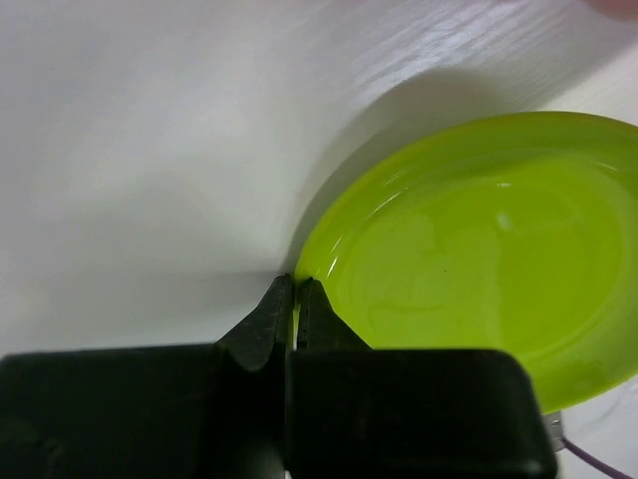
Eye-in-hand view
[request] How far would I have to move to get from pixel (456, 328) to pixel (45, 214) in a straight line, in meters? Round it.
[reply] 0.16 meters
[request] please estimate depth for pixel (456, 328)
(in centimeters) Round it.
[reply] 17 centimeters
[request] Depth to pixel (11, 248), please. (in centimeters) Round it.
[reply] 11 centimeters
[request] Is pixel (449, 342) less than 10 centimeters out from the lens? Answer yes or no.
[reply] No
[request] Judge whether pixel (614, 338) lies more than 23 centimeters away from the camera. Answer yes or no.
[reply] No
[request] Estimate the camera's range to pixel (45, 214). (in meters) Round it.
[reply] 0.11 meters
